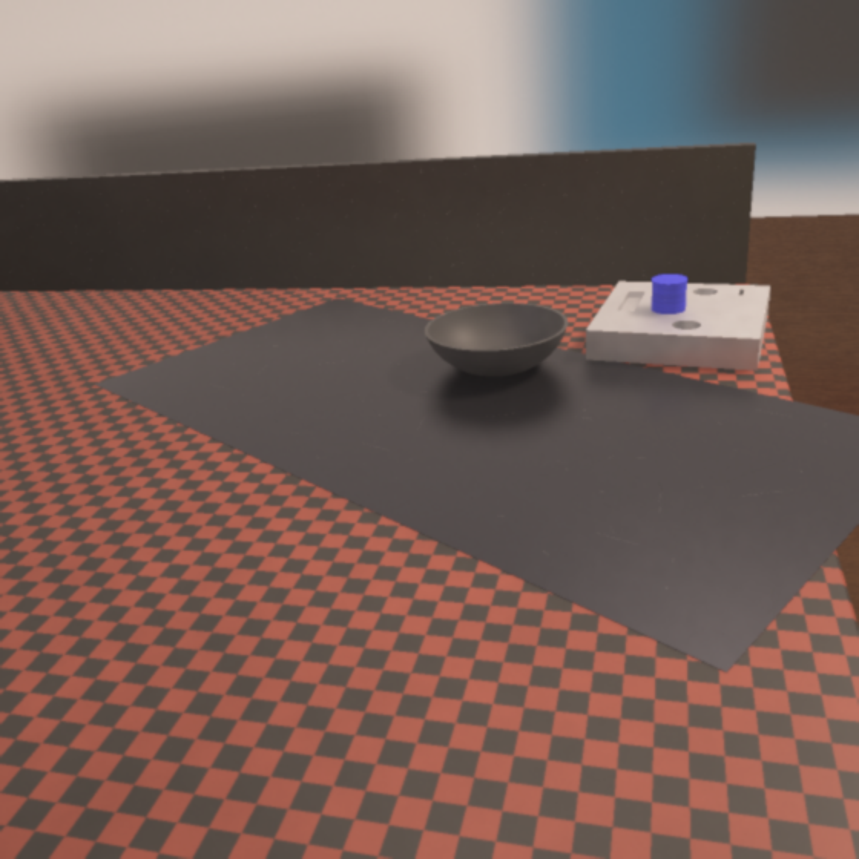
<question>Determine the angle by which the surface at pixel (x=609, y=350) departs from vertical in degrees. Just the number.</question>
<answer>0</answer>
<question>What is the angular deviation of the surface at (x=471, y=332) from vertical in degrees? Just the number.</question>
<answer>41</answer>
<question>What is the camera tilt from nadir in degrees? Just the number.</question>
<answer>64</answer>
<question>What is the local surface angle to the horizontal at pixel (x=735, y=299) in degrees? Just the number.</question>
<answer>2</answer>
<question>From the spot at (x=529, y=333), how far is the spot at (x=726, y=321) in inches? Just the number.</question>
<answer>7</answer>
